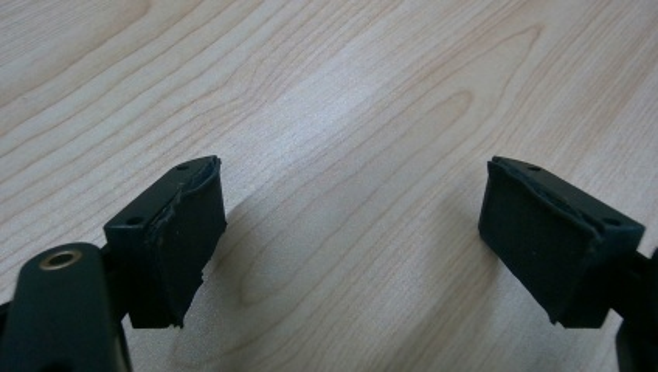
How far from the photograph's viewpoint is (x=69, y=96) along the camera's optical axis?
0.121 metres

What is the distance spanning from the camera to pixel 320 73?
4.96 inches

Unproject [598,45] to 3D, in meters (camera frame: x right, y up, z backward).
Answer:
(0.107, 0.056, -0.133)

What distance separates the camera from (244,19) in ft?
0.452

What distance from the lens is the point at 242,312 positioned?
3.60 inches

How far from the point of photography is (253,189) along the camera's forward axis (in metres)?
0.106

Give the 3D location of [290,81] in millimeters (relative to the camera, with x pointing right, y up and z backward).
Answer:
(-14, 39, -125)

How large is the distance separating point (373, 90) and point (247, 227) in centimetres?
6.6

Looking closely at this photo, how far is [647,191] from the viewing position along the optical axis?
0.107 meters

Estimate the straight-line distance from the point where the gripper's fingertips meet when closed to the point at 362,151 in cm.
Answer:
1.4

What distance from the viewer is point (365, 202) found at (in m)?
0.105

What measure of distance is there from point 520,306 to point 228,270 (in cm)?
8.2

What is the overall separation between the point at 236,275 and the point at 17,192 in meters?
0.076

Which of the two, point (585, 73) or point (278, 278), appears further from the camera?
point (585, 73)

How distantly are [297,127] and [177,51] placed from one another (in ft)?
0.195

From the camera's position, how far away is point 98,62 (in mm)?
128

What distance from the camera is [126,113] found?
11.8cm

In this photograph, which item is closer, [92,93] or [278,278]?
[278,278]

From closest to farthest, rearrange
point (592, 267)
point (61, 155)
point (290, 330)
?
1. point (592, 267)
2. point (290, 330)
3. point (61, 155)

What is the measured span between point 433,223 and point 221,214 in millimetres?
63

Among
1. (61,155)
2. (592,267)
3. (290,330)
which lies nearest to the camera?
(592,267)

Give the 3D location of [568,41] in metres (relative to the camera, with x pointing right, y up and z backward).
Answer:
(0.096, 0.059, -0.134)

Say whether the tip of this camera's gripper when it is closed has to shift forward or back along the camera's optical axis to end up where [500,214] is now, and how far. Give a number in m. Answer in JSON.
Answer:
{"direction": "back", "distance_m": 0.033}

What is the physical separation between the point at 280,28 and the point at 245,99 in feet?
0.123

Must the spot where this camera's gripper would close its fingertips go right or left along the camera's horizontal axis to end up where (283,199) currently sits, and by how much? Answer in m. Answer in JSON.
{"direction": "left", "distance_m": 0.024}

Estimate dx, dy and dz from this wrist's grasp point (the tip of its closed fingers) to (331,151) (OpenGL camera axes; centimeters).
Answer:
(-0.9, 1.4, -0.1)
